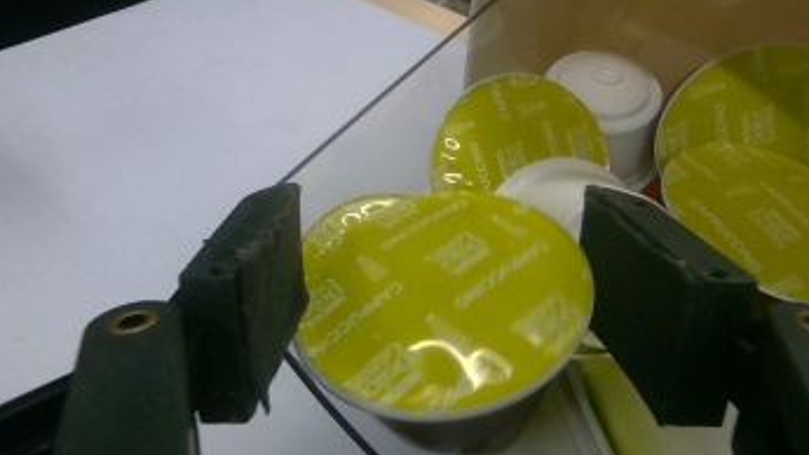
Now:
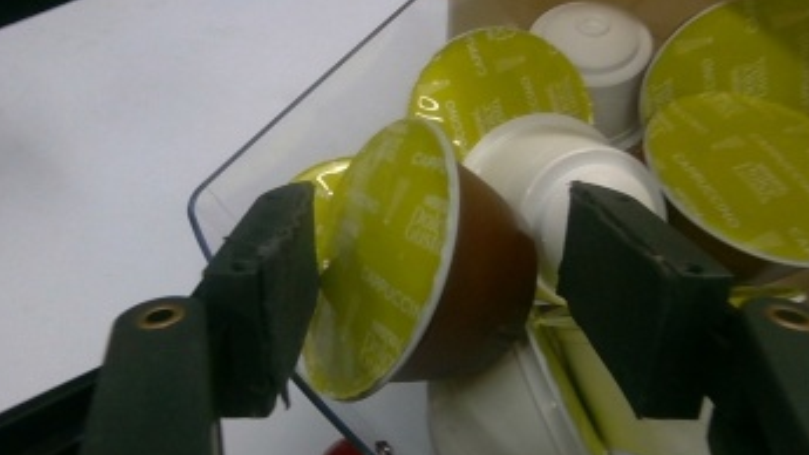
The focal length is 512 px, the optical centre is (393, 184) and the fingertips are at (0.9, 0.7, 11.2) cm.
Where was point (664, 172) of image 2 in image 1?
[685, 217]
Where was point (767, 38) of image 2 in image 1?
[775, 86]
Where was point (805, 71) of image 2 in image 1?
out of view
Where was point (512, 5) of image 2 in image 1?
[527, 52]
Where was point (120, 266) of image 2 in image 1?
[116, 296]
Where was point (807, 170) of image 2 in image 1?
out of view
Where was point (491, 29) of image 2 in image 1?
[513, 75]
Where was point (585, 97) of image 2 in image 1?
[601, 142]
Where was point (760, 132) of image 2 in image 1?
[768, 180]
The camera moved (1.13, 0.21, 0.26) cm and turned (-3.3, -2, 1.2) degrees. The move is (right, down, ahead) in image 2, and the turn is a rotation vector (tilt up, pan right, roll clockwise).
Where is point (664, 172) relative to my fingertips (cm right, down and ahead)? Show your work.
In image 1: (685, 217)
Lens distortion: small
Corrected for the turn = (685, 217) rotated by (3.3, 2, -1.2) degrees = (709, 181)
Disparity in x = 709 - 664 = 45 px
Pixels from centre = 709 - 393 = 316 px
Depth = (focal length * move right - pixels from centre * move ahead) / disparity = (512 * 1.13 - 316 * 0.26) / 45 = (578.56 - 82.16) / 45 = 496.4 / 45 = 11.0 cm
Right of the camera = (x - centre x) * depth / focal length = (664 - 393) * 11.0 / 512 = 5.8 cm
Down from the camera = (y - centre y) * depth / focal length = (172 - 184) * 11.0 / 512 = -0.3 cm
Offset = (right, down, depth) - fingertips = (5.8, -0.3, 11.0) - (0.9, 0.7, 11.2) = (4.9, -1.0, -0.2) cm
Would the fingertips close on that exact spot? maybe
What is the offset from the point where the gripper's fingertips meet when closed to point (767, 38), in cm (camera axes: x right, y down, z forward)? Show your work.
In image 1: (775, 86)
Lens distortion: small
Corrected for the turn = (775, 86) rotated by (3.3, 2, -1.2) degrees = (806, 43)
Disparity in x = 806 - 767 = 39 px
Pixels from centre = 806 - 393 = 413 px
Depth = (focal length * move right - pixels from centre * move ahead) / disparity = (512 * 1.13 - 413 * 0.26) / 39 = (578.56 - 107.38) / 39 = 471.18 / 39 = 12.1 cm
Right of the camera: about 9.0 cm
Down from the camera: about -3.5 cm
Offset = (right, down, depth) - fingertips = (9.0, -3.5, 12.1) - (0.9, 0.7, 11.2) = (8.1, -4.2, 0.9) cm
Would the fingertips close on that exact spot? no
